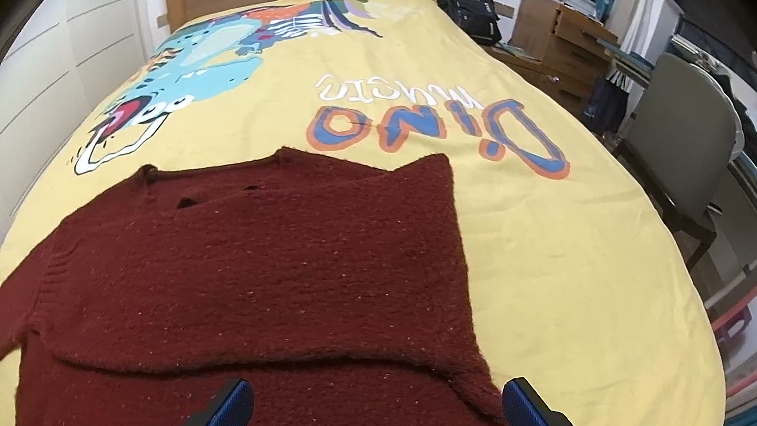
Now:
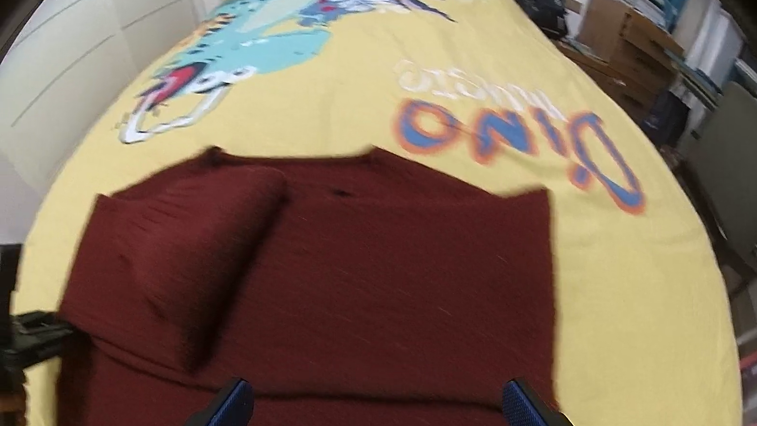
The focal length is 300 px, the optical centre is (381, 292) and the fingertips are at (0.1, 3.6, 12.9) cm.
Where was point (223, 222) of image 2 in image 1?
[151, 224]
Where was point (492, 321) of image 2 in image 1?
[394, 279]
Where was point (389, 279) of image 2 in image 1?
[292, 253]
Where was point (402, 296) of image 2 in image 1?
[305, 266]
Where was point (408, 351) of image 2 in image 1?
[313, 315]
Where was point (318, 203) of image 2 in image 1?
[231, 198]
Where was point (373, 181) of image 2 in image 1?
[281, 176]
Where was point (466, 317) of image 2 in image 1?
[367, 277]
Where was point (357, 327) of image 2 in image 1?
[265, 299]
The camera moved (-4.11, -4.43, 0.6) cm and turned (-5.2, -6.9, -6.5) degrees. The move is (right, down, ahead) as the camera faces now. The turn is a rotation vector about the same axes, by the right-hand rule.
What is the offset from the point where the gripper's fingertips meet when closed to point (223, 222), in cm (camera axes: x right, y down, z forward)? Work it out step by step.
Same point in image 1: (151, 224)
Lens distortion: too large to triangulate
Estimated depth ≈ 20.3 cm
Right of the camera ≈ -12.1 cm
Down from the camera ≈ -5.4 cm
From the fingertips = (right, down, depth) - fingertips = (-12.1, -5.4, 20.3) - (0.1, 3.6, 12.9) = (-12.2, -9.0, 7.4) cm
Is that point where the fingertips would close? no
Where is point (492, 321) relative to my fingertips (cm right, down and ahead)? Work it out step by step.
Same point in image 1: (394, 279)
Lens distortion: small
With the camera's turn undone = (394, 279) rotated by (5.2, 6.9, 6.5) degrees = (434, 255)
Disparity in y = 255 - 321 = -66 px
Pixels from centre = 255 - 292 = -37 px
Depth = (focal length × move down - pixels from centre × move ahead) / disparity = (300 × (-4.43) - (-37) × 0.6) / (-66) = (-1329 - (-22.2)) / (-66) = -1306.8 / (-66) = 19.8 cm
Right of the camera ≈ 7.8 cm
Down from the camera ≈ 2.0 cm
From the fingertips = (right, down, depth) - fingertips = (7.8, 2.0, 19.8) - (0.1, 3.6, 12.9) = (7.7, -1.6, 6.9) cm
Is that point where the fingertips would close? no
